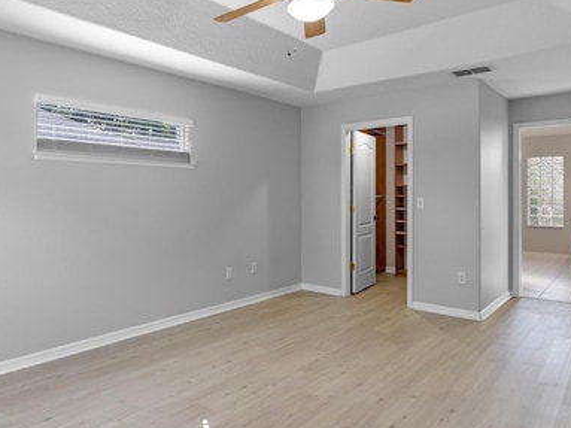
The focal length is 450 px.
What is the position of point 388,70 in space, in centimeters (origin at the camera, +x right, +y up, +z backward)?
(100, 142, -449)

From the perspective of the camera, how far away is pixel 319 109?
5820 mm

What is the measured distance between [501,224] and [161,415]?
14.5 ft

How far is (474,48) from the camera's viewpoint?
3941mm

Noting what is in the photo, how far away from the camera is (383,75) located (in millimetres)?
4531

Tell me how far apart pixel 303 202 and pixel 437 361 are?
2.85 meters

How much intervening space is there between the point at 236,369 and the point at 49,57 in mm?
2774

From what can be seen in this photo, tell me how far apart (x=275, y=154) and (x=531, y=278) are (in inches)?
170

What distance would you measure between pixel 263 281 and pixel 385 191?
313 centimetres

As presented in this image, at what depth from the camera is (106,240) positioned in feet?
12.3

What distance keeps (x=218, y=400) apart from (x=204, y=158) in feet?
8.23

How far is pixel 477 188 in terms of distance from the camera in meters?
4.78

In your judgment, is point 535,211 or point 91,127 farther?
point 535,211

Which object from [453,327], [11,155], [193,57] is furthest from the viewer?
[453,327]

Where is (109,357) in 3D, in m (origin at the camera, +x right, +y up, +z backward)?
(-1.40, -1.13, -3.52)

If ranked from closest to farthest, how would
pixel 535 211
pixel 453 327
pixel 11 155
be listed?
pixel 11 155 → pixel 453 327 → pixel 535 211

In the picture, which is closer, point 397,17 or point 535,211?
point 397,17

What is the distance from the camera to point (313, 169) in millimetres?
5915

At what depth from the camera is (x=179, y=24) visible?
334 cm

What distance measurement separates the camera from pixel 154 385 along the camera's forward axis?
3.05 metres

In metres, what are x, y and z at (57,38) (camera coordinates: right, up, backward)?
(-1.71, 1.32, -3.18)

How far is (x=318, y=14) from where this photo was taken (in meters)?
2.50
